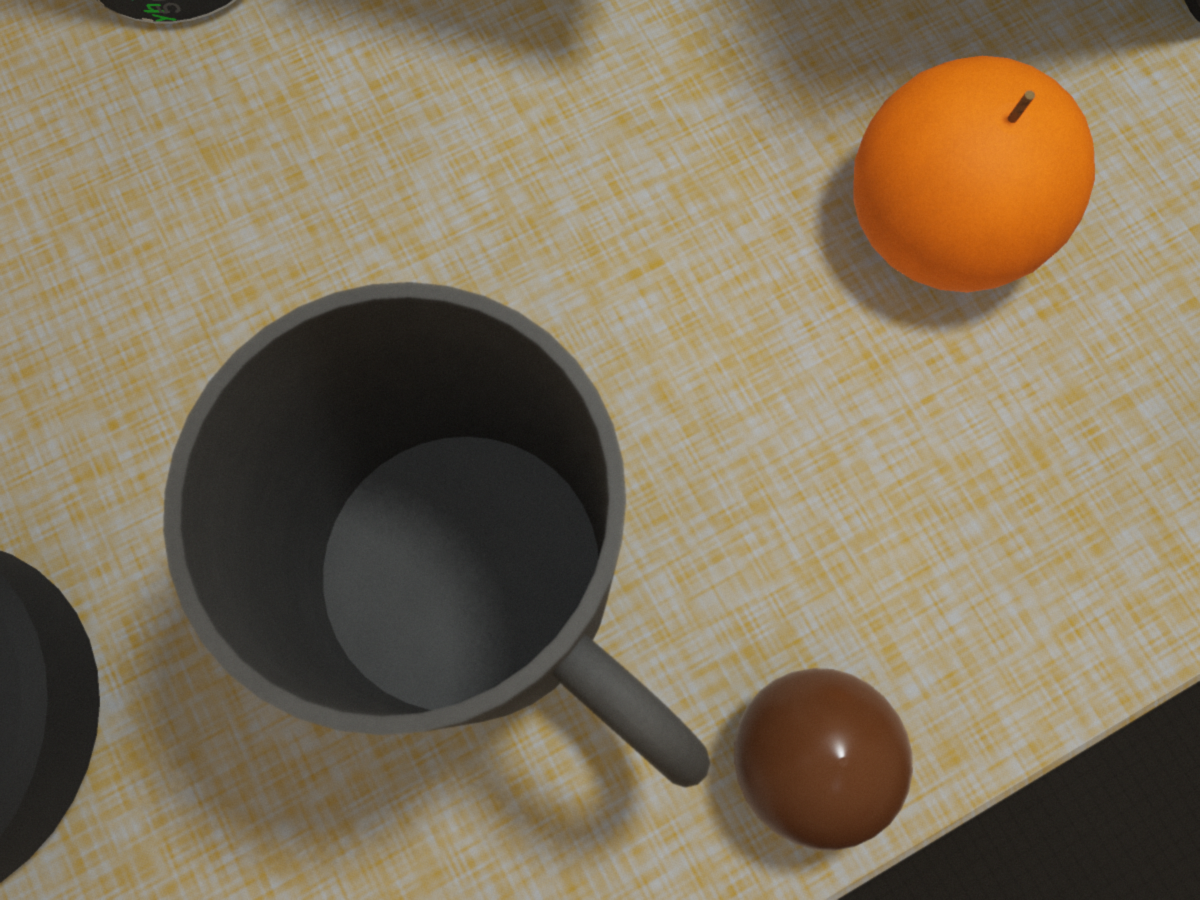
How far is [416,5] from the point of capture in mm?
324

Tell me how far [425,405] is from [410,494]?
0.037 metres

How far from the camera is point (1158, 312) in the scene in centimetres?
30.3

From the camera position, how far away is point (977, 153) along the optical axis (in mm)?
252

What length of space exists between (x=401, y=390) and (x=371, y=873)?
0.412 feet

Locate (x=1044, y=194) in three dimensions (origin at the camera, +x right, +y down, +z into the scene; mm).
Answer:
(111, -64, 253)

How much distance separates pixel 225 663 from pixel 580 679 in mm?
62

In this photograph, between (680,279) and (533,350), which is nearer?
(533,350)

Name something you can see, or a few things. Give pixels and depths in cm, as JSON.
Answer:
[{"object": "mug", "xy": [409, 521], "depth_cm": 27.9}]

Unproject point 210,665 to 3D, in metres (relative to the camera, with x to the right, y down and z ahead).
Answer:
(-0.105, 0.058, 0.273)

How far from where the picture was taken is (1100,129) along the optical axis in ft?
1.042

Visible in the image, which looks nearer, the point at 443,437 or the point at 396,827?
the point at 396,827

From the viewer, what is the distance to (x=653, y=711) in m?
0.185

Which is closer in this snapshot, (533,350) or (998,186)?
(533,350)

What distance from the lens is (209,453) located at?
188 mm

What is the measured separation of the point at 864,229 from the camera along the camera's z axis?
286mm

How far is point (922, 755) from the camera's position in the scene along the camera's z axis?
270mm

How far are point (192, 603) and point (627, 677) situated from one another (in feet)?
0.254
